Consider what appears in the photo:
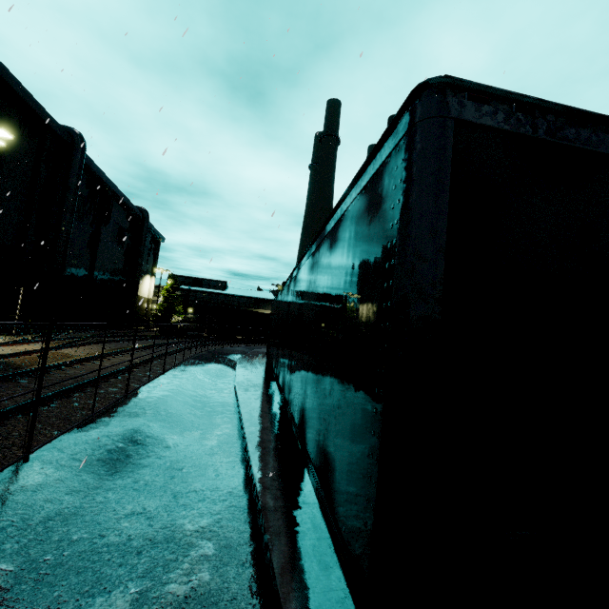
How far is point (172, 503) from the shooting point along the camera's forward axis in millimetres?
4605

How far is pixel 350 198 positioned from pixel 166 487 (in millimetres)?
5315

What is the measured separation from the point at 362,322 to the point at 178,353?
63.6 ft

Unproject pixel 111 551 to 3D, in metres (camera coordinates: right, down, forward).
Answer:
(-2.26, 2.90, 3.57)

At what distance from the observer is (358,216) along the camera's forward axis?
2502 mm

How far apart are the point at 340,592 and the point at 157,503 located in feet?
10.2

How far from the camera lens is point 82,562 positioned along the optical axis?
3.37 meters

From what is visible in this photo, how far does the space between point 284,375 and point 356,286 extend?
4.40m

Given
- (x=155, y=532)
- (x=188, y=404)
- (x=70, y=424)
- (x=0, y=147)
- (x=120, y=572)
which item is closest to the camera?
(x=120, y=572)

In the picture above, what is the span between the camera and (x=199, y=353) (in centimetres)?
2181

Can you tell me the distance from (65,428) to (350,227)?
6.86 m

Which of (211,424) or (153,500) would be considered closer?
(153,500)

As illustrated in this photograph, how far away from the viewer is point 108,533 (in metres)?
3.86

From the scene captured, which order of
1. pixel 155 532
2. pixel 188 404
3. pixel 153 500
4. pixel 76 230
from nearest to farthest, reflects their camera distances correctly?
1. pixel 155 532
2. pixel 153 500
3. pixel 188 404
4. pixel 76 230

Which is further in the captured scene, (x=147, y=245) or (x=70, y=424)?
(x=147, y=245)

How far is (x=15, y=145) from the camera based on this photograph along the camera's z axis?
20328mm

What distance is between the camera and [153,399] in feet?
29.5

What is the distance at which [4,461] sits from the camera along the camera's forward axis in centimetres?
454

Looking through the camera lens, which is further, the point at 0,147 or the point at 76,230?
the point at 76,230

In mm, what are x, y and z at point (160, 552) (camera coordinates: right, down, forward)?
(-1723, 2962, 3639)

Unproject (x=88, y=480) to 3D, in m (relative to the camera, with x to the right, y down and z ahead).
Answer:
(-3.48, 2.83, 4.91)

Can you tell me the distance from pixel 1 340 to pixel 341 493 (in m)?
22.5

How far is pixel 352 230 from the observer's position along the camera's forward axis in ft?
8.59
